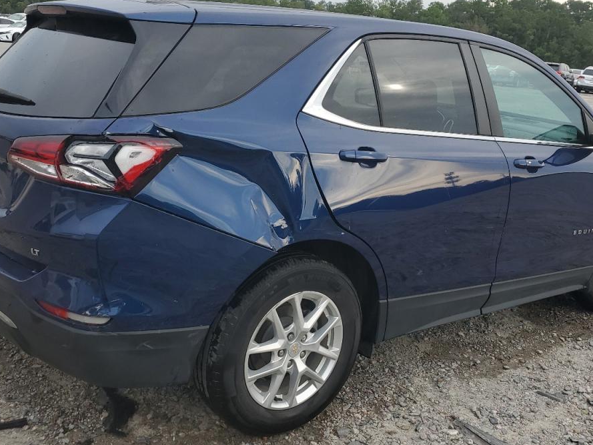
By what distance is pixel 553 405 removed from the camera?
11.1ft

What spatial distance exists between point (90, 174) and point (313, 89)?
1.02 metres

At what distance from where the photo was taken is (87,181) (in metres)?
2.33

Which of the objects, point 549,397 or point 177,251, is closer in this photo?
point 177,251

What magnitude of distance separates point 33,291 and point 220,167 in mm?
816

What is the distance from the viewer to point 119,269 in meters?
2.36

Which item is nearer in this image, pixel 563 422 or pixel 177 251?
pixel 177 251

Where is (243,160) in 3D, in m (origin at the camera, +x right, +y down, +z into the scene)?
(-0.20, -0.24, 2.55)

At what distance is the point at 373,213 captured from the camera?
2.92 metres

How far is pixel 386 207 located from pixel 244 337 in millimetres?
854

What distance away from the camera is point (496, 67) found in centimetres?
363

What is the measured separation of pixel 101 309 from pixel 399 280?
4.63 feet

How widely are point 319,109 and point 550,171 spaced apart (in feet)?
5.19

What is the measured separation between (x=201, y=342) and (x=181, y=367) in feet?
0.40

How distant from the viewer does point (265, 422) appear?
9.30ft

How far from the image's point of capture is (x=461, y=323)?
4326 millimetres

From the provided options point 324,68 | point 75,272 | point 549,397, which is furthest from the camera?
point 549,397

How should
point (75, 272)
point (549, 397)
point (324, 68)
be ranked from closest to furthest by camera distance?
1. point (75, 272)
2. point (324, 68)
3. point (549, 397)

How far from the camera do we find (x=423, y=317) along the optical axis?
336 centimetres

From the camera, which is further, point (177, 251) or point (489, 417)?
point (489, 417)

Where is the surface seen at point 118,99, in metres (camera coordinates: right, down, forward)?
(-0.64, -0.44, 2.41)

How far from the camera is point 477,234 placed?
3.38 m

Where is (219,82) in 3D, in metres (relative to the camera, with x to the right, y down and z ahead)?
(-0.30, -0.55, 2.62)
